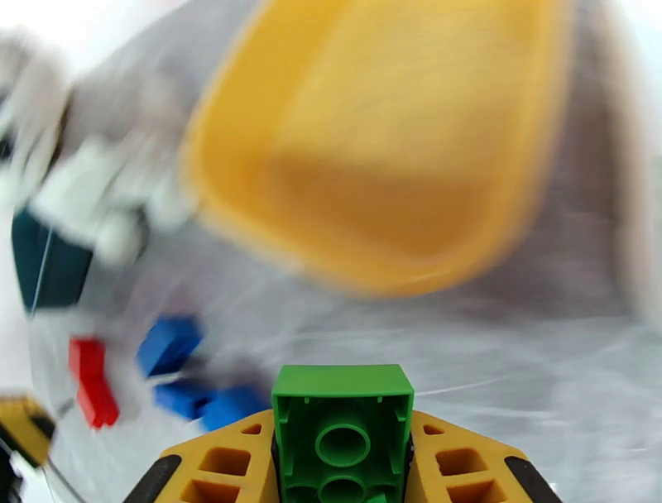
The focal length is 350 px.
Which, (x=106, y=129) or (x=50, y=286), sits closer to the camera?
(x=106, y=129)

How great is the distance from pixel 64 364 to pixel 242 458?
43.4 centimetres

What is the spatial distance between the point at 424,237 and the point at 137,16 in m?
0.479

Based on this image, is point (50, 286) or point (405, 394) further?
point (50, 286)

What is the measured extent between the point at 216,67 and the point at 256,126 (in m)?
0.128

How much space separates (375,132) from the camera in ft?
0.631

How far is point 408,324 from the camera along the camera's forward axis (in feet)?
0.577

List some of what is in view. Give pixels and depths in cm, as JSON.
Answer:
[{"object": "yellow tray", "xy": [396, 150], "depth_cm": 18.6}, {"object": "green brick", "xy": [342, 397], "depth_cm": 7.6}]

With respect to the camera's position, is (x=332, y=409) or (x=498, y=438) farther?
(x=498, y=438)

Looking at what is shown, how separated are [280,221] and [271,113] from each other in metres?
0.069

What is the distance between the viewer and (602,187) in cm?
14.3

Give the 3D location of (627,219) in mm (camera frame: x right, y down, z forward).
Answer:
(154, -18, 135)

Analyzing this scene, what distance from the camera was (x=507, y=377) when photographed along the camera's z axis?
15.3cm

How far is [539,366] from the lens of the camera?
147 millimetres

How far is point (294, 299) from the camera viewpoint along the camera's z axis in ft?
0.663

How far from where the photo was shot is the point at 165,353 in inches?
7.96

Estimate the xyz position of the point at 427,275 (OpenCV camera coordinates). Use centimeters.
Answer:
(2.9, 0.7, 11.2)

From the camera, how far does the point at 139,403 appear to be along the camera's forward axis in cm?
24.9
